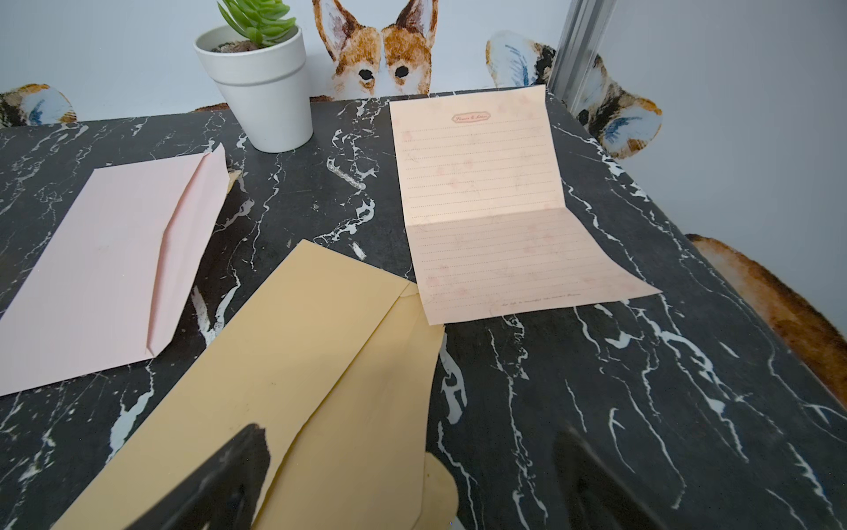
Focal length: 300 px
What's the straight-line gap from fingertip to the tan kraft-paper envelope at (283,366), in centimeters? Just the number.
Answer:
11.0
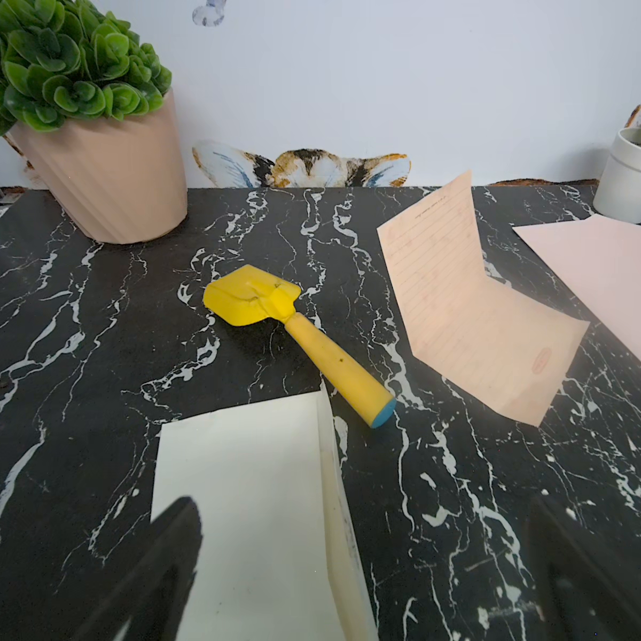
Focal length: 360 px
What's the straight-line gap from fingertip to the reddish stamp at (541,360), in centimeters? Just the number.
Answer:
25.4
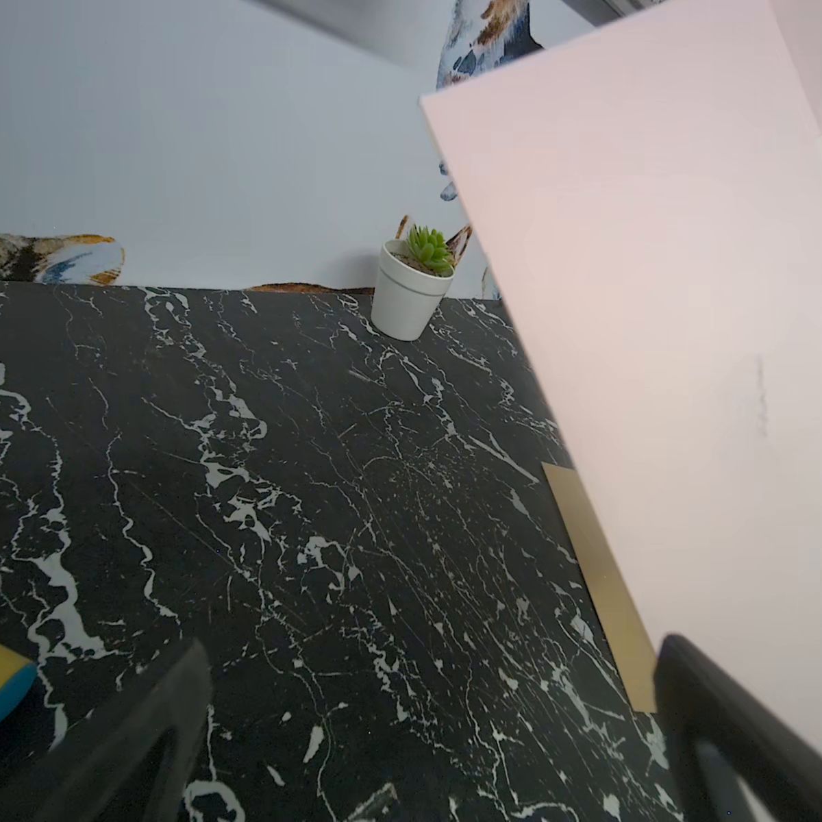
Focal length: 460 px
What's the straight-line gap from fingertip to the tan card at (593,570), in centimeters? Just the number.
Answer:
32.3
